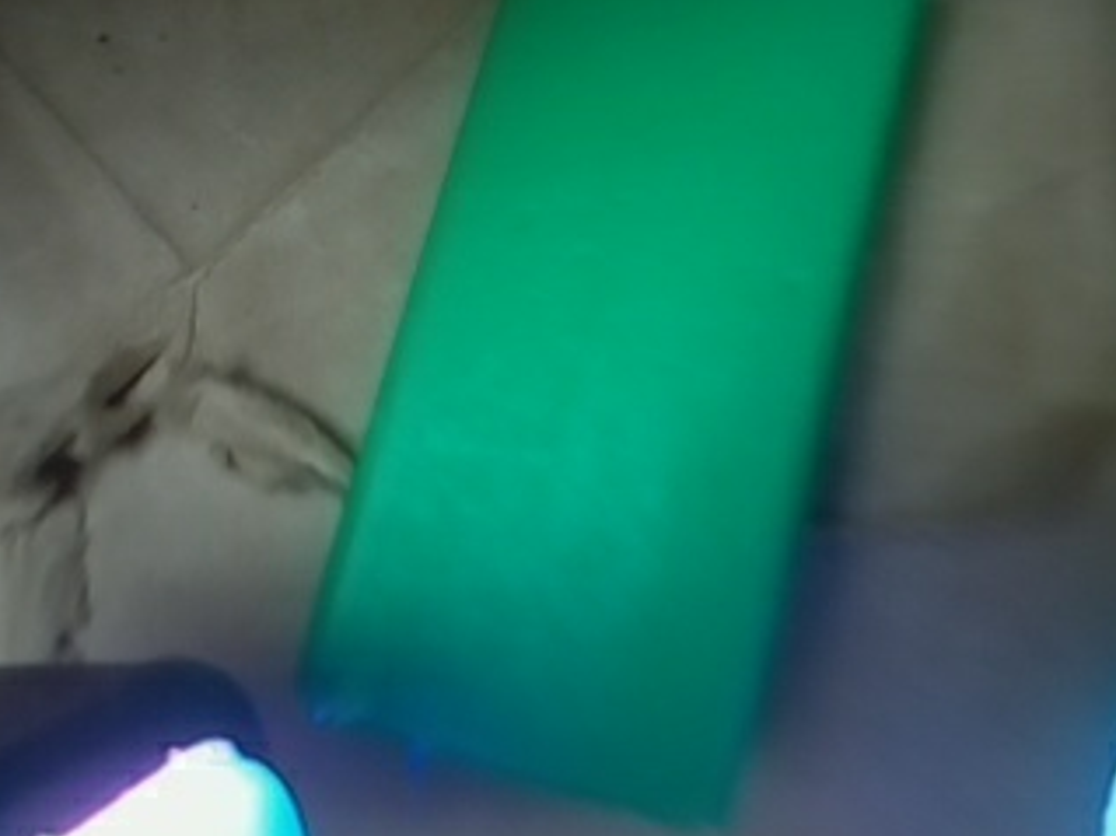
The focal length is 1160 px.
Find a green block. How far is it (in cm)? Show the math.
Pixel: (582, 494)
Edges: (416, 284), (830, 388)
Apparent size = √((830 - 416)² + (388 - 284)²) = 427 px
Actual size ≈ 2.8 cm
Depth = focal length × actual size / apparent size = 1160 × 2.8 / 427 = 7.6 cm
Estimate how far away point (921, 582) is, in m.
0.086
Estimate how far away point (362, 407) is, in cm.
9.1
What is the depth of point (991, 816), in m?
0.083
